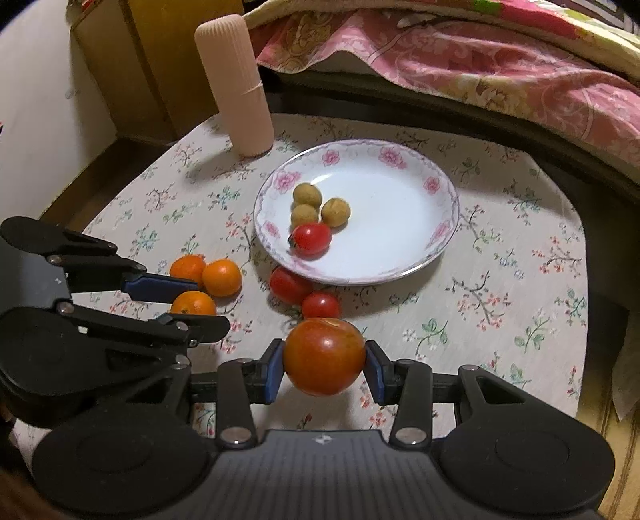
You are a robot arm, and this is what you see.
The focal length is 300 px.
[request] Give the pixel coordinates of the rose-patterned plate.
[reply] [400, 156]
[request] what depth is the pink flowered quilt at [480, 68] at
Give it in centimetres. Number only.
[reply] 21.3
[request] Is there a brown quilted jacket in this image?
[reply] no
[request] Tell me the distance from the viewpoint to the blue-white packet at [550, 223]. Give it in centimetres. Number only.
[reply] not in this picture
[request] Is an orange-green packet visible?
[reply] no
